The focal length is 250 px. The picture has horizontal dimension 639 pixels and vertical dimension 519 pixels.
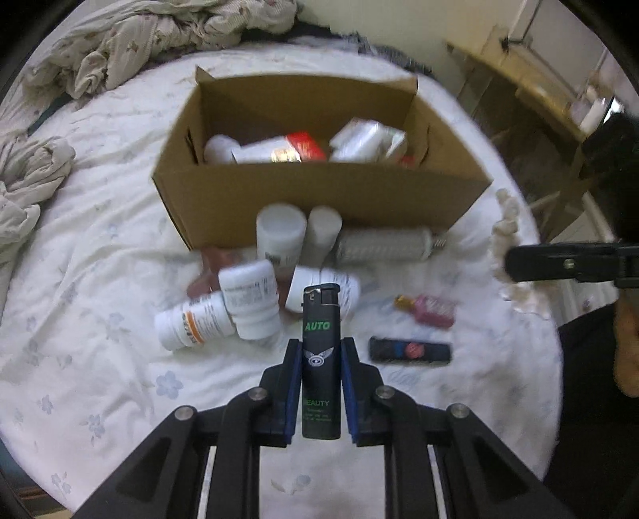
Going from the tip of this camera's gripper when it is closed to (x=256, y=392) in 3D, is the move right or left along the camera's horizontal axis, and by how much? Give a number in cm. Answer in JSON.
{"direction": "left", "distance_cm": 2.2}

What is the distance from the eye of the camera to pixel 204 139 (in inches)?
9.20

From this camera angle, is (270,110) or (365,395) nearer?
(365,395)

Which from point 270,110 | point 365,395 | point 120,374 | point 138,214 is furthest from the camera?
point 270,110

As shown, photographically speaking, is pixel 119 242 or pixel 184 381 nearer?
pixel 184 381

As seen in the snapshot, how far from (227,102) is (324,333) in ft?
0.93

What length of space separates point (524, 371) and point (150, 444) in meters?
0.31

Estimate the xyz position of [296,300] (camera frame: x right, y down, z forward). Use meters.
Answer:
(-0.017, 0.013, 0.169)

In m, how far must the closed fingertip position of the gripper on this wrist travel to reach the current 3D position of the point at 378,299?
0.10

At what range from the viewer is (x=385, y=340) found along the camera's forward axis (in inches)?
7.38

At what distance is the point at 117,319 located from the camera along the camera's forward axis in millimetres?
156

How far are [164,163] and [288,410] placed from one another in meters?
0.17

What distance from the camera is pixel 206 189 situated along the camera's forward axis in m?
0.14

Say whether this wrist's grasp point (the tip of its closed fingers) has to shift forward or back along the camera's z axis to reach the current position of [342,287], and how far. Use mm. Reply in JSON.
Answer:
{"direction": "forward", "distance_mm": 38}

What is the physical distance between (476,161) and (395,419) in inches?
9.71

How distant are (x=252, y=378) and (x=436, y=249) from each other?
0.700 feet

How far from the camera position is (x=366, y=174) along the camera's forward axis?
0.16 meters

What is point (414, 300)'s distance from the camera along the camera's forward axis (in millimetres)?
211

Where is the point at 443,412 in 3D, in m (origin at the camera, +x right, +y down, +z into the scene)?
(0.042, 0.046, 0.069)

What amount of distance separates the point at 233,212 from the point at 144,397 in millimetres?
159

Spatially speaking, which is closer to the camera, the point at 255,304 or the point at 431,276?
the point at 255,304

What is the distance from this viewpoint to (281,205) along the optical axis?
168mm

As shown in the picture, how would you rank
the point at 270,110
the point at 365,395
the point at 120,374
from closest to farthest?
1. the point at 365,395
2. the point at 120,374
3. the point at 270,110

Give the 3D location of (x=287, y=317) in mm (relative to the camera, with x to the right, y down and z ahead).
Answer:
(-26, 28, 189)

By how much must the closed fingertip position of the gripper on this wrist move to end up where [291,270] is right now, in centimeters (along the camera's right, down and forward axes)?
(-2.2, -4.3, 5.6)

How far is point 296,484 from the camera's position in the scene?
0.417ft

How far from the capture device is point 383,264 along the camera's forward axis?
228 mm
